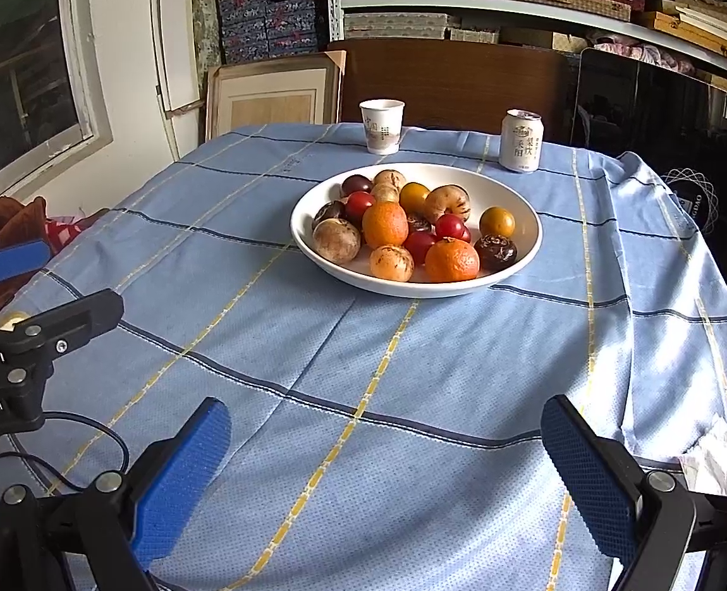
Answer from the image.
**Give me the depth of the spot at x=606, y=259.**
The depth is 36.2 cm.

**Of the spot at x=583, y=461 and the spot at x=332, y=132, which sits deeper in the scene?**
That's the spot at x=332, y=132.

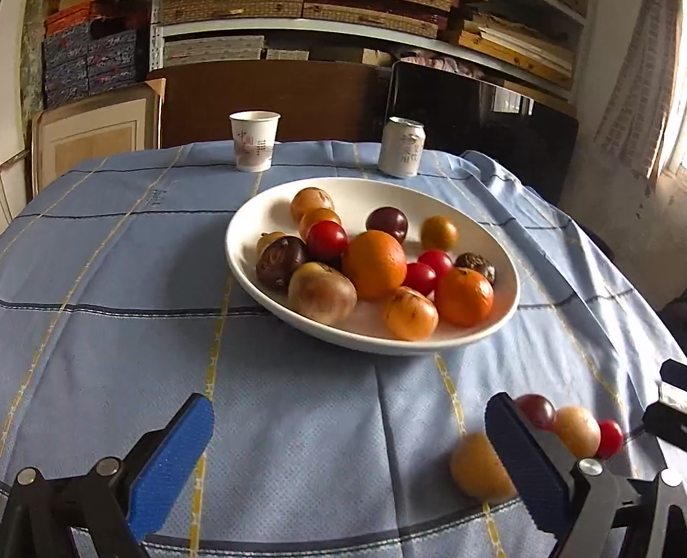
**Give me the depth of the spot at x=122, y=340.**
The depth is 20.3 cm.

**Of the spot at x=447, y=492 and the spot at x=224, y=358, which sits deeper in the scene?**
That's the spot at x=224, y=358.

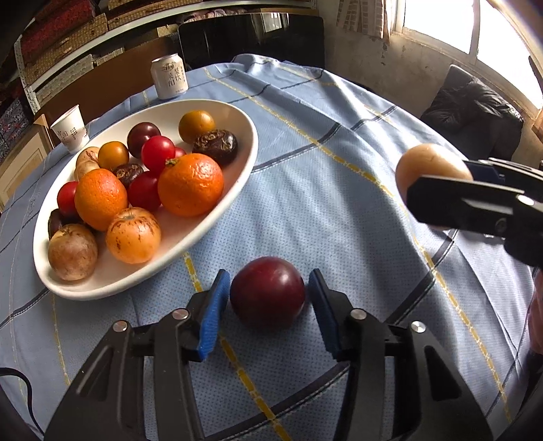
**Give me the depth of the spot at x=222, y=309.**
The depth is 10.1 cm.

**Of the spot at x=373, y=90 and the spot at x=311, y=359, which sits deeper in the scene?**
That's the spot at x=373, y=90.

